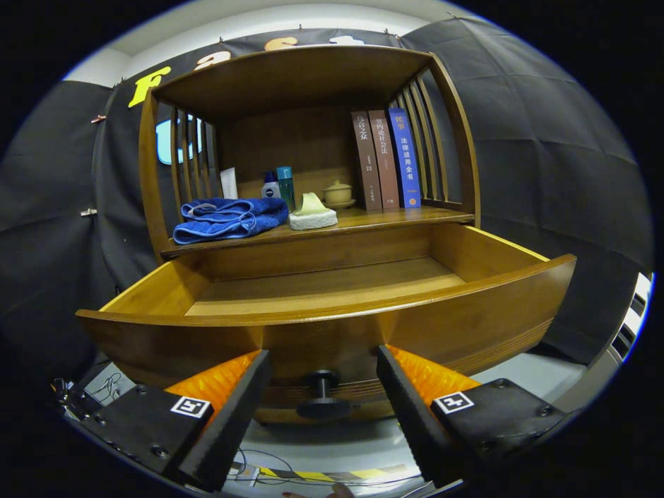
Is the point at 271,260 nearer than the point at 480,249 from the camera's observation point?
No

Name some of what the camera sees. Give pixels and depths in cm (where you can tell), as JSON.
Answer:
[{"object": "sponge", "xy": [312, 212], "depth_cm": 33.9}, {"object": "blue towel", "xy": [229, 217], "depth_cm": 35.6}, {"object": "drawer", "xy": [328, 304]}, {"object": "countertop", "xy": [387, 217]}, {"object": "knob", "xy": [322, 391]}]

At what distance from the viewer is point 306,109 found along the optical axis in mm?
560

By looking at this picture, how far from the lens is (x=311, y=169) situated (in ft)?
2.02

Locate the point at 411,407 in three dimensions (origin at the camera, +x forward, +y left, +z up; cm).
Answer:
(6.7, -3.3, -7.2)

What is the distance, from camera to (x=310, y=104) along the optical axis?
1.778 ft

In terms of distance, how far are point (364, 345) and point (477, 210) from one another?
31.4cm

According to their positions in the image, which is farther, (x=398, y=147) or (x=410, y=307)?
(x=398, y=147)

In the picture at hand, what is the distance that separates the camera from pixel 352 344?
12.8 centimetres

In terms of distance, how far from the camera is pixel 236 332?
0.12 meters

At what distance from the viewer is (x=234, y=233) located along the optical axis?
34.5 cm

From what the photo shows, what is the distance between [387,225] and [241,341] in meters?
0.27

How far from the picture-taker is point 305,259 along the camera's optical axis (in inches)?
17.57

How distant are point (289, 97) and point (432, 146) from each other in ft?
1.26

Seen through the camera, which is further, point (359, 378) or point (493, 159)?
point (493, 159)

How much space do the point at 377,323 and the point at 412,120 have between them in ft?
1.76

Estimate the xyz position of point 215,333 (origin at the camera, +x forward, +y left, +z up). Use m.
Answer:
(0.120, 0.071, -0.059)

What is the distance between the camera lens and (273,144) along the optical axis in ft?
1.93
